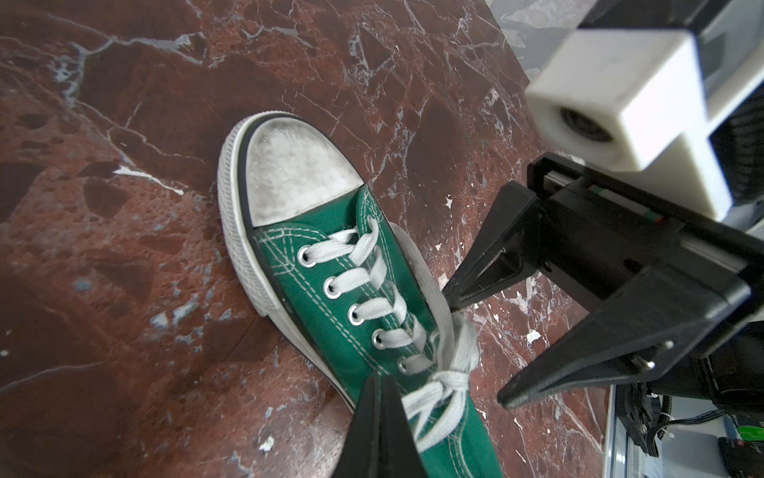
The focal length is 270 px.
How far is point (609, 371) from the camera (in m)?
0.125
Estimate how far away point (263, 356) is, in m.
0.137
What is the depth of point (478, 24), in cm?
44.3
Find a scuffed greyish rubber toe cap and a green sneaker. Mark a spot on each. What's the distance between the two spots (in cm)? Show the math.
Scuffed greyish rubber toe cap: at (301, 173), depth ≈ 13.1 cm
Green sneaker: at (332, 271), depth ≈ 12.9 cm
Gap in the image plane ≈ 4.7 cm
Depth gap = 13.1 - 12.9 = 0.2 cm
Total distance = √(gap in the image plane² + depth gap²) = √(4.7² + 0.2²) = 4.7 cm
